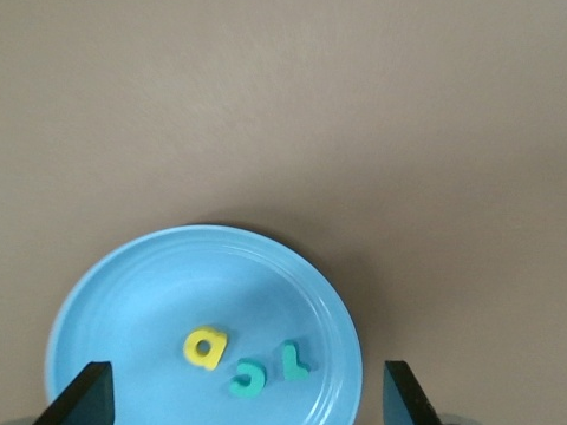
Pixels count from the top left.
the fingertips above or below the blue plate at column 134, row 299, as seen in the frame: Below.
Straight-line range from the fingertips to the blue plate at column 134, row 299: 15.8 cm.
